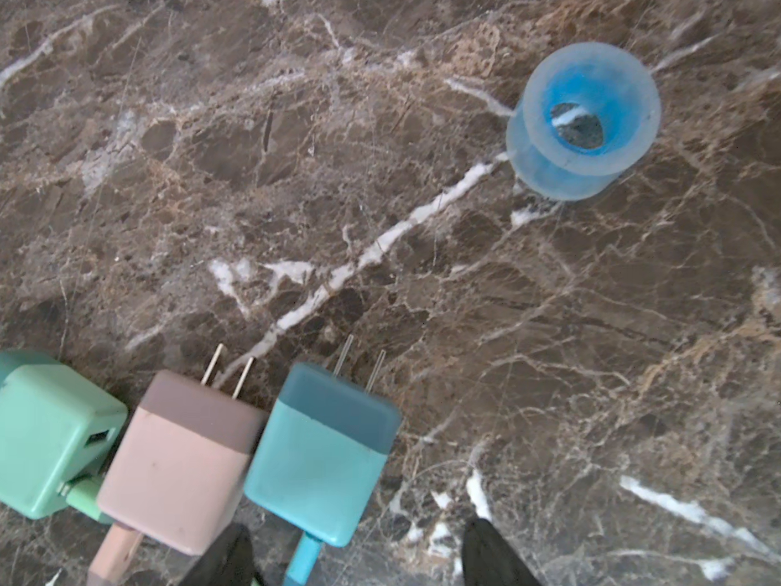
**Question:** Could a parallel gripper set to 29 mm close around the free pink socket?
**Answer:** No

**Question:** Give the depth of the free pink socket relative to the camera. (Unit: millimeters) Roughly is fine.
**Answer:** 122

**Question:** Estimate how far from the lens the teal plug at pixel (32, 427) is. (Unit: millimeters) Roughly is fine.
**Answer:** 129

